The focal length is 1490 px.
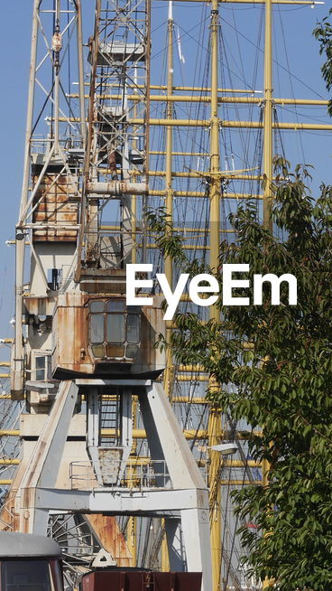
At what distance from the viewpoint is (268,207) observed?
1605 centimetres

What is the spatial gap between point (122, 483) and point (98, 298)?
5470mm

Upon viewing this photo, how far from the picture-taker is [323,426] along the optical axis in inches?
526

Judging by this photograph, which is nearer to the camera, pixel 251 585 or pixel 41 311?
pixel 41 311

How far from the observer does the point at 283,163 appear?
15.9 metres

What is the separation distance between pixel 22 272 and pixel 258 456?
39.8 meters

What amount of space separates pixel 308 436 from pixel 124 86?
142 feet

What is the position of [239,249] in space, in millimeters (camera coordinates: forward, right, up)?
(15435, 765, 474)

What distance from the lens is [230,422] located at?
55.3 feet

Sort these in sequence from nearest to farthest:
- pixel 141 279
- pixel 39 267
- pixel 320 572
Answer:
pixel 320 572 → pixel 141 279 → pixel 39 267

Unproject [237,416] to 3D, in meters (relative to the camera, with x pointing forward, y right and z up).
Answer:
(14.19, 0.69, -1.15)

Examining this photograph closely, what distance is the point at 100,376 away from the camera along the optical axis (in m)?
43.6

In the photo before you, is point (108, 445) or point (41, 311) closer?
point (41, 311)

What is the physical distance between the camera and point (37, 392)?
175 ft

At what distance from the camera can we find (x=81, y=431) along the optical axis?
54.5 m

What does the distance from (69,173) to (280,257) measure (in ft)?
135

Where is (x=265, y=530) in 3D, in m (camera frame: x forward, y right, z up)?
(14.55, 0.98, -2.29)

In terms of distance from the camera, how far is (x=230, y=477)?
7960 centimetres

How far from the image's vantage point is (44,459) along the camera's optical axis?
41540 millimetres

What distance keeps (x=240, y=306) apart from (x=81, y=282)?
30141 mm

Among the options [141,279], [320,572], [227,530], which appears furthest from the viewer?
[227,530]

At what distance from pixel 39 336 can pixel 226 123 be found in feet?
101

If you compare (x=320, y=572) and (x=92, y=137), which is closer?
(x=320, y=572)
